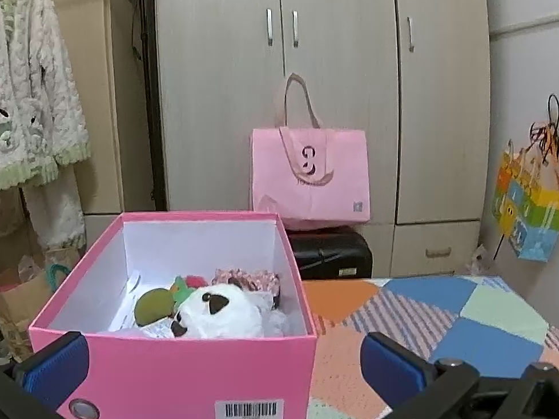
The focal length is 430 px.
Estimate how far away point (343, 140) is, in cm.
109.1
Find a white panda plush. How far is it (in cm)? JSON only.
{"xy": [220, 314], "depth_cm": 35.4}
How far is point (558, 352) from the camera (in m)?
0.365
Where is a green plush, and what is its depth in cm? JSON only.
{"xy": [152, 306], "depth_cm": 46.2}
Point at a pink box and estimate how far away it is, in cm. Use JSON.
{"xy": [169, 386], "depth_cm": 28.2}
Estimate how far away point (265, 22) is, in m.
1.068
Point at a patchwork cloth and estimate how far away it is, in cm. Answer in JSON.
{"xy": [473, 317], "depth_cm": 46.2}
